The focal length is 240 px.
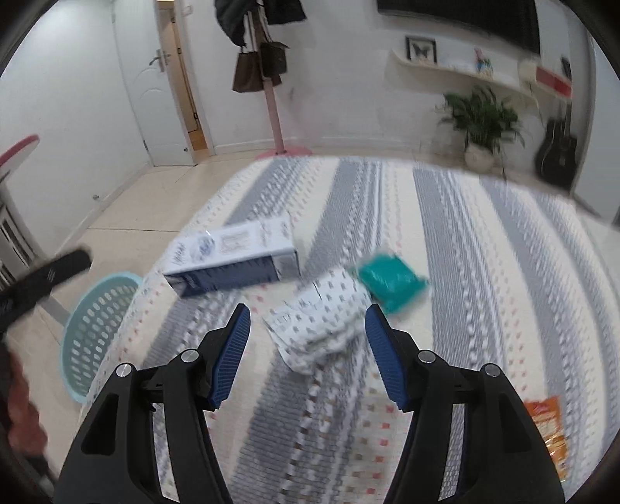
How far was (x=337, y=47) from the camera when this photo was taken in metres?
1.004

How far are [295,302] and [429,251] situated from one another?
148 mm

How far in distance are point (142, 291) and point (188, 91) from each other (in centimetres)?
184.2

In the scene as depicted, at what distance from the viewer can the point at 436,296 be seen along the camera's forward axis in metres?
0.193

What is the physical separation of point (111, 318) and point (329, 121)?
1505 millimetres

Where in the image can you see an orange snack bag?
[548,430]

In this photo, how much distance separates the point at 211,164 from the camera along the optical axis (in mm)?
1571

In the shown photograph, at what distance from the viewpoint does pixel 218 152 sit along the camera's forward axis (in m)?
1.689

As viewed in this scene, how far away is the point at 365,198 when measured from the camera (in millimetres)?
307

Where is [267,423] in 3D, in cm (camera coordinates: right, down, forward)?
(-3.0, 12.1, 13.5)

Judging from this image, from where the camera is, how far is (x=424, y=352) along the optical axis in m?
0.074

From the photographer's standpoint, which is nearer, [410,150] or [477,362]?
[477,362]

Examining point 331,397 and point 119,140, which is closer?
point 331,397

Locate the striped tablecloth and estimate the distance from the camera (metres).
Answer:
[484, 271], 0.202 metres

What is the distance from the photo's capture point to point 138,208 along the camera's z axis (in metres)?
1.312

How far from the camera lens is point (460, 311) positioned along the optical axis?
0.586ft

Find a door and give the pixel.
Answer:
(155, 97)

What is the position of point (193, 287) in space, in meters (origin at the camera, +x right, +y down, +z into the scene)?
(-0.115, 0.035, 0.215)

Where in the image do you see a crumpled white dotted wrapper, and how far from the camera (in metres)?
[322, 322], 0.182 metres

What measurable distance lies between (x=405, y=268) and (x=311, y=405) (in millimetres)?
132

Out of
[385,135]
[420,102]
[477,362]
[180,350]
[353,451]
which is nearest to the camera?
[353,451]

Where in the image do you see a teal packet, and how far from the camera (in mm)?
(391,281), 184 mm
